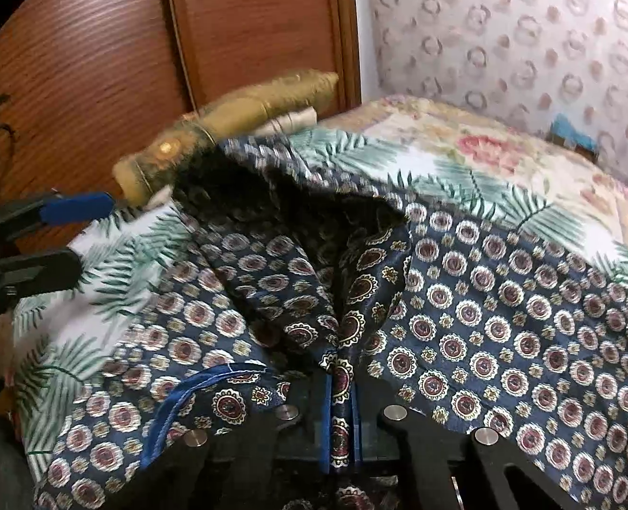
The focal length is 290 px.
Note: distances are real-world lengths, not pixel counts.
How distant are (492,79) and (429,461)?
217.9 cm

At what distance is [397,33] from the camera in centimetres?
165.1

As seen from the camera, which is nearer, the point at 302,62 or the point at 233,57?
the point at 233,57

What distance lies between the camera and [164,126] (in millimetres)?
757

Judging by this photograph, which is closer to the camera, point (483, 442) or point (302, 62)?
point (483, 442)

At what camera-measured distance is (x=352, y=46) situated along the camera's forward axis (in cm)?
112.7

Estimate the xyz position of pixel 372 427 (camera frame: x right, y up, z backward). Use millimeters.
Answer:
(16, -48, -71)

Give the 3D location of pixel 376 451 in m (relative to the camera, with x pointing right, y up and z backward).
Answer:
(0.015, -0.050, -0.063)

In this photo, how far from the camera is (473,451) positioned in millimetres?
55

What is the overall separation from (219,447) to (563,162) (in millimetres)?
1423

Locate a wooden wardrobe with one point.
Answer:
(102, 74)

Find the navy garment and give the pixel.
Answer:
(508,336)

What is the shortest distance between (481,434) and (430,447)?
0.016 metres

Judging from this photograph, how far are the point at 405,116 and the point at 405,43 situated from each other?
1.087 m

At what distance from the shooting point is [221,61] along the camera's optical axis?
0.754m

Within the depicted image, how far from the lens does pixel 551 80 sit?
1160mm

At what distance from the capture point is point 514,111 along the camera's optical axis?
1475mm

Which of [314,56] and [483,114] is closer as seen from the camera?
[314,56]

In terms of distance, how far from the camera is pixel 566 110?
1196 mm
